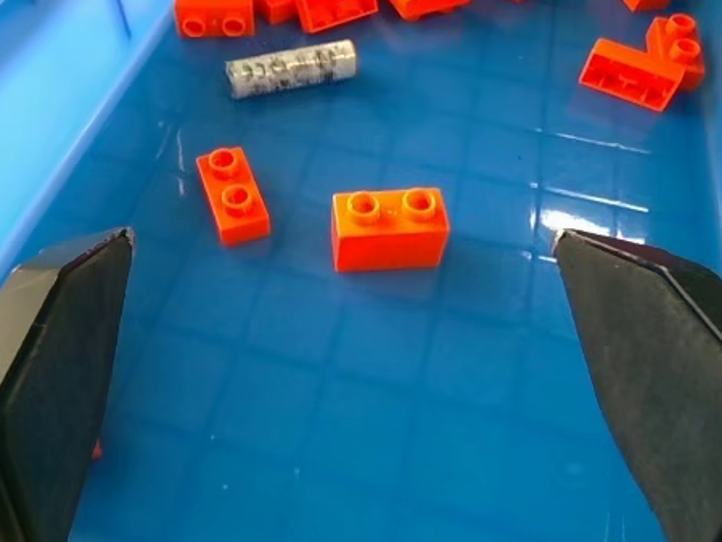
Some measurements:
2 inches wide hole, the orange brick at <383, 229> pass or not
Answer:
Yes.
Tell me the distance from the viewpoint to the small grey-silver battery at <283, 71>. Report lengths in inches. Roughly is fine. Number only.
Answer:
9
